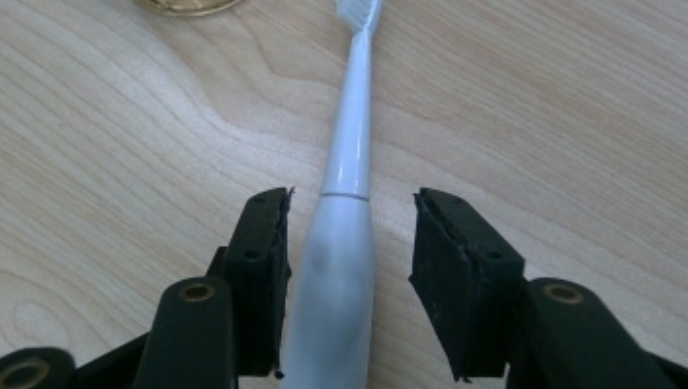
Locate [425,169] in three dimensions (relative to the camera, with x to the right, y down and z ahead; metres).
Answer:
(0.027, -0.009, 0.146)

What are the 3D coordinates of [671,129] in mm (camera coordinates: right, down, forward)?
(108, -21, 148)

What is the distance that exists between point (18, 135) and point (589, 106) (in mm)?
205

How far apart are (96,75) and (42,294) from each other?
8.2 centimetres

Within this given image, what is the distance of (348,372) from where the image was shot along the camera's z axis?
0.370ft

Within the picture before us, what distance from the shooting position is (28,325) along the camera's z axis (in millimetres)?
137

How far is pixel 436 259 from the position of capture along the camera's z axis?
89 mm

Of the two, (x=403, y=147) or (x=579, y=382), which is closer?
(x=579, y=382)

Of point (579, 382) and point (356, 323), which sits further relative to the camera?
point (356, 323)

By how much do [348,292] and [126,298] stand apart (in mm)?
78

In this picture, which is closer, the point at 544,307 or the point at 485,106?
the point at 544,307

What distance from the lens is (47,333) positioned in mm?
137

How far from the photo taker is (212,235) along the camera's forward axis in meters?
0.143

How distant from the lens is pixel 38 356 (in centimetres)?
5.5

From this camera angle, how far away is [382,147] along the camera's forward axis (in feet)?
0.485

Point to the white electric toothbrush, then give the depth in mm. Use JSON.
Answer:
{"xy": [343, 204], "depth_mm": 130}

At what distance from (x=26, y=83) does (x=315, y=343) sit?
0.480 feet

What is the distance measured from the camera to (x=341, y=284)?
0.400ft
